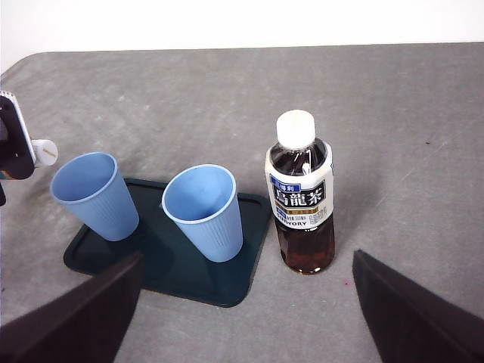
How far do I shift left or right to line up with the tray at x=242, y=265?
0.7 centimeters left.
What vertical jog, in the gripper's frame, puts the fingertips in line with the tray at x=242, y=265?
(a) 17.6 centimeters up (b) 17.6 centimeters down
(b) 17.6 centimeters down
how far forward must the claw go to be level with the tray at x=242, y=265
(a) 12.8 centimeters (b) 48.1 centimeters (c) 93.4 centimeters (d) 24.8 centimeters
(d) 24.8 centimeters
